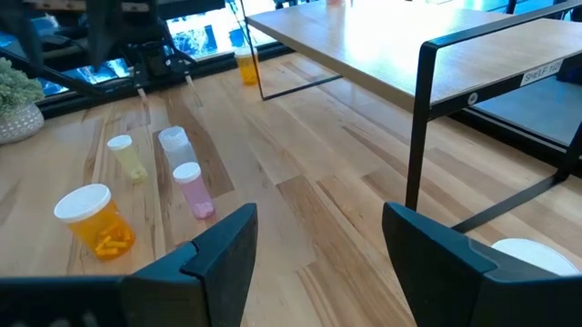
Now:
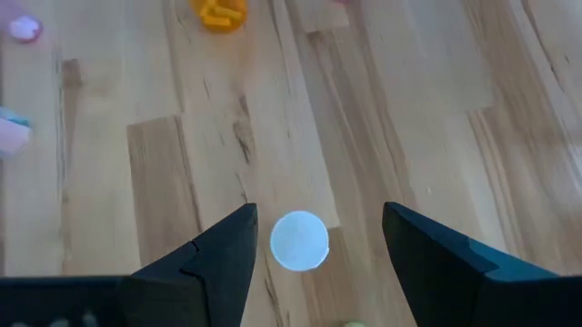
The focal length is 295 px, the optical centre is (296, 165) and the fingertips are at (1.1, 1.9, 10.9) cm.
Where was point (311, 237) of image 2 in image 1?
out of view
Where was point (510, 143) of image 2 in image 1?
[333, 285]
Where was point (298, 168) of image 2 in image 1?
out of view
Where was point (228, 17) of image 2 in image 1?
[116, 247]
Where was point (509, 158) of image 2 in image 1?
[334, 296]
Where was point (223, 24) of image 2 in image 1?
[111, 252]
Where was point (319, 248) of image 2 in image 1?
out of view
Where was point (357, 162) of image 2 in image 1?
out of view
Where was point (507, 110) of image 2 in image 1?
[326, 260]
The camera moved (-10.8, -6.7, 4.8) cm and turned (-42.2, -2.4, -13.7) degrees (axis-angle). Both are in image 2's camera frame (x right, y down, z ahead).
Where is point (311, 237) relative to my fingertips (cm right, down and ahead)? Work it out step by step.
In image 1: out of view, so can't triangulate
Estimated depth ≈ 13.6 cm
Right of the camera = (x - centre x) * depth / focal length = (311 - 296) * 13.6 / 295 = 0.7 cm
Down from the camera = (y - centre y) * depth / focal length = (237 - 165) * 13.6 / 295 = 3.3 cm
Offset = (right, down, depth) - fingertips = (0.7, 3.3, 13.6) - (1.1, 1.9, 10.9) = (-0.4, 1.4, 2.7) cm
Is that point where the fingertips would close? no
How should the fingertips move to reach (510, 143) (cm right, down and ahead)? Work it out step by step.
In image 1: (333, 285)
Lens distortion: small
With the camera's turn undone = (333, 285) rotated by (42.2, 2.4, 13.7) degrees = (343, 66)
Shift in x = 343 - 510 = -167 px
Pixels from centre = 343 - 296 = 47 px
Depth = (focal length * move right - pixels from centre * move ahead) / shift = (295 * (-10.8) - 47 * 4.8) / (-167) = (-3186 - 225.6) / (-167) = -3411.6 / (-167) = 20.4 cm
Right of the camera ≈ 15.0 cm
Down from the camera ≈ -1.5 cm
Offset = (right, down, depth) - fingertips = (15.0, -1.5, 20.4) - (1.1, 1.9, 10.9) = (13.9, -3.4, 9.5) cm
Is that point where the fingertips would close? no
